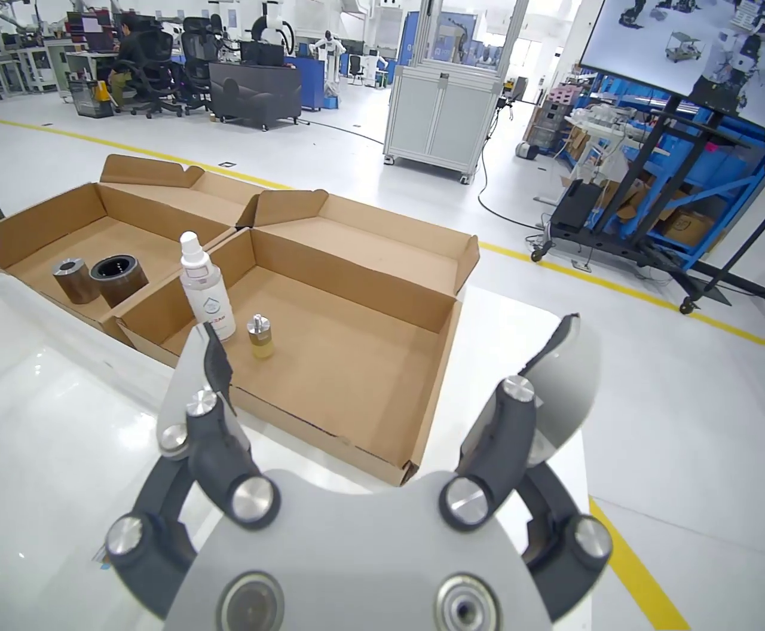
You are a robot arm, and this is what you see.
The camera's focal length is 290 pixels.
1. Do you know how wide the white spray bottle at <203, 293> is? Use cm.
roughly 4.0 cm
2. Please tell me the depth of the small metal cylinder at <70, 280> as seen from the camera. Use cm.
Roughly 34.0 cm from the viewpoint.
